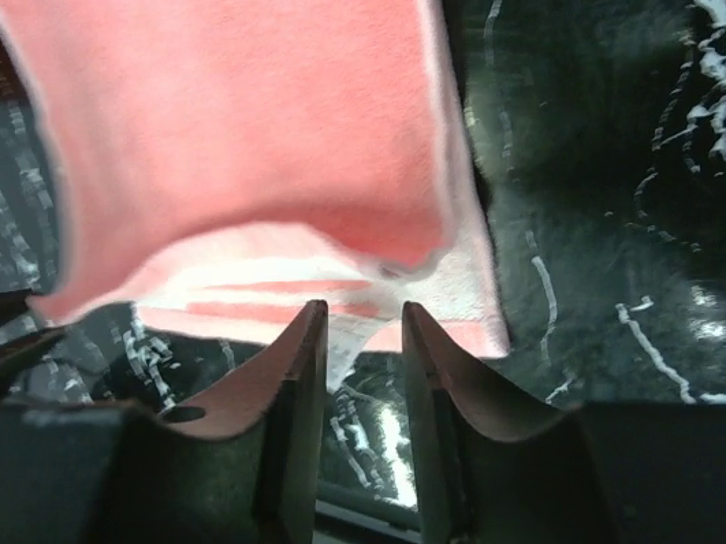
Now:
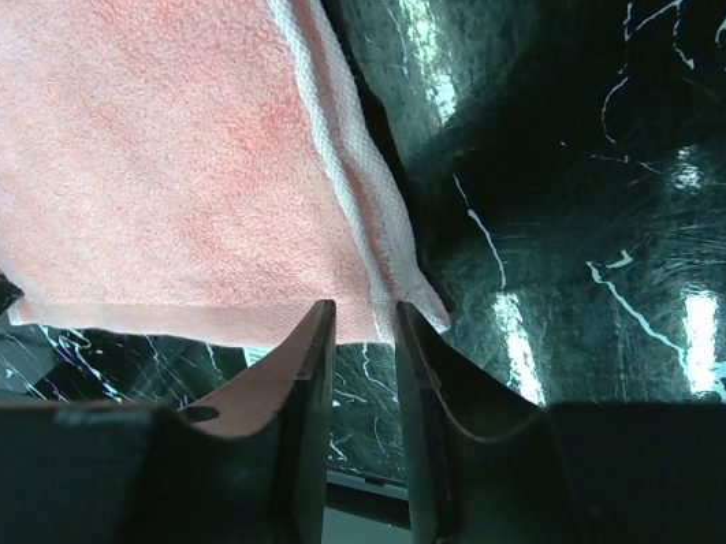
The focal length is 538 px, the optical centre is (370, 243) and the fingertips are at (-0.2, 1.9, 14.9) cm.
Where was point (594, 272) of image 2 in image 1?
[622, 313]
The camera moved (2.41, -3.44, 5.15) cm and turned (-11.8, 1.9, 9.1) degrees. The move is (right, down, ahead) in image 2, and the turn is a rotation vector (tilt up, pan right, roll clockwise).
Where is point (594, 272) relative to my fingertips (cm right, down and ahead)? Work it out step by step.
Same point in image 1: (622, 313)
Lens distortion: small
With the camera's turn undone = (622, 313) rotated by (11.8, -1.9, -9.1) degrees = (600, 163)
Shift in y = 163 − 272 = -109 px
Pixels from centre = 163 − 243 = -80 px
Depth = (focal length × move down − pixels from centre × move ahead) / shift = (538 × (-3.44) − (-80) × 5.15) / (-109) = (-1850.72 − (-412)) / (-109) = -1438.72 / (-109) = 13.2 cm
Right of the camera = (x − centre x) × depth / focal length = (594 − 370) × 13.2 / 538 = 5.5 cm
Down from the camera = (y − centre y) × depth / focal length = (272 − 243) × 13.2 / 538 = 0.7 cm
Offset = (right, down, depth) − fingertips = (5.5, 0.7, 13.2) − (-0.2, 1.9, 14.9) = (5.7, -1.2, -1.7) cm
Between the fingers? no
